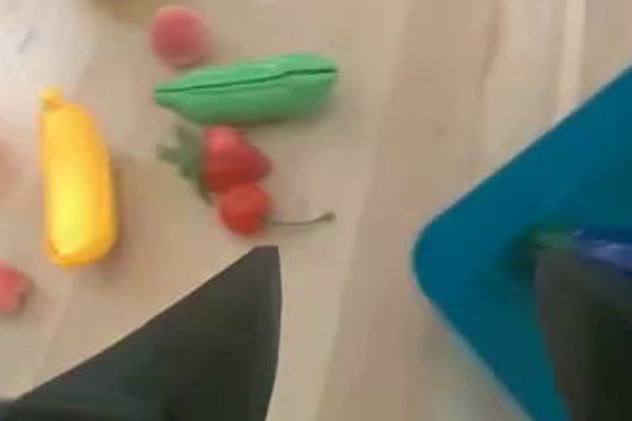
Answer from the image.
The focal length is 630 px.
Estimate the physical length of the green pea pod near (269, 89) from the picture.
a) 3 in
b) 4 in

b)

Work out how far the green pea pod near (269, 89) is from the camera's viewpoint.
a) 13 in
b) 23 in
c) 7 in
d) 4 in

a)

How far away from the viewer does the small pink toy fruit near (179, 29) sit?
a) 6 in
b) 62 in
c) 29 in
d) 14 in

d)

